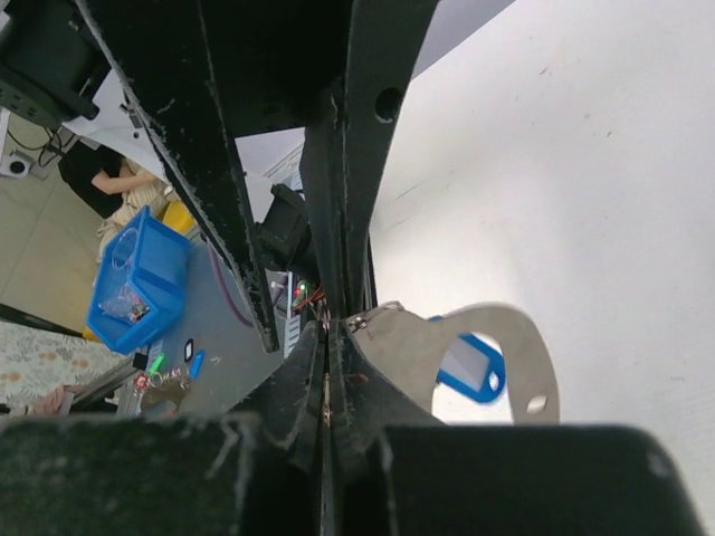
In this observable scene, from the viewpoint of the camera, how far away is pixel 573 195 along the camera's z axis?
0.437 metres

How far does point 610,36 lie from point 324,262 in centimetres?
48.7

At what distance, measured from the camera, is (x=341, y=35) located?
0.369 feet

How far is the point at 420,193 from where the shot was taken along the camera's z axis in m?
0.577

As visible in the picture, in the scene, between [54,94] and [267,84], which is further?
[54,94]

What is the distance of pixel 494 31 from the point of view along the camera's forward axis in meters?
0.628

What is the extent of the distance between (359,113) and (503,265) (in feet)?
1.176

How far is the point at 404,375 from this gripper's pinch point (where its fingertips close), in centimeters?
3.3

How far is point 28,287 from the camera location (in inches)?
95.21

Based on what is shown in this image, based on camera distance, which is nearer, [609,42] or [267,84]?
[267,84]

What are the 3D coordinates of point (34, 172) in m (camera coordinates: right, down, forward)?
(-0.589, -0.174, 0.843)

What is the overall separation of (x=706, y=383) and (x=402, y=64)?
30.9cm

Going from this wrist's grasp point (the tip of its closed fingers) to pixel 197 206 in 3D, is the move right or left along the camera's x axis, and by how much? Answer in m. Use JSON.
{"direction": "left", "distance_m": 0.034}

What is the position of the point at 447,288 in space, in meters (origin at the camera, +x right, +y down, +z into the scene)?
(0.088, 0.021, 0.483)

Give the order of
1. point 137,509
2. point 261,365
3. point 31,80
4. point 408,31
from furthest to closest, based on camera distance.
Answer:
point 261,365
point 31,80
point 408,31
point 137,509

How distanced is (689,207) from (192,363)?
66.3 centimetres

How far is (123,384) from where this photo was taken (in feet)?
2.907

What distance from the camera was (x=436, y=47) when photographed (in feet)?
2.295

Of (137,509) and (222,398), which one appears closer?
(137,509)

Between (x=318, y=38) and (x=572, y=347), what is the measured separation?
13.03 inches

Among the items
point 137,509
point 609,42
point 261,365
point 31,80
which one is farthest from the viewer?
point 261,365

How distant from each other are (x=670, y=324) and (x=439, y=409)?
186 millimetres

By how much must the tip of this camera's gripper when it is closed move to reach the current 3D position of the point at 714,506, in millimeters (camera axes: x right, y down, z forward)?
(212, 117, 133)

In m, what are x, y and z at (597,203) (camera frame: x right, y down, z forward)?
(0.203, -0.055, 0.420)

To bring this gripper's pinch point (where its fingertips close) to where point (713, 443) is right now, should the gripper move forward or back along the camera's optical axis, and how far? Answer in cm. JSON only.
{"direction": "forward", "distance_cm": 14.6}

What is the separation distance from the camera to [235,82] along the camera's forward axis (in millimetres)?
123

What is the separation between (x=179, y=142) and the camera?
0.113m
